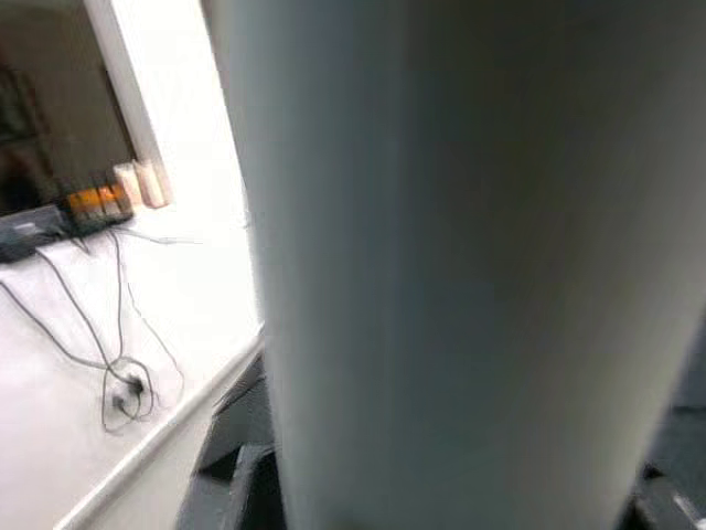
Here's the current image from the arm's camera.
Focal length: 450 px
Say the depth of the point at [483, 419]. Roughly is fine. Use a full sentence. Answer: The depth of the point at [483, 419] is 0.05 metres.
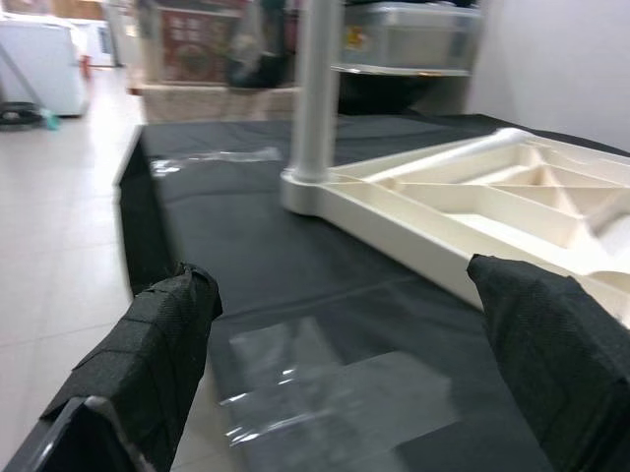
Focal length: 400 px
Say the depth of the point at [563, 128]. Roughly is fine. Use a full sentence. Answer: The depth of the point at [563, 128] is 0.85 metres.
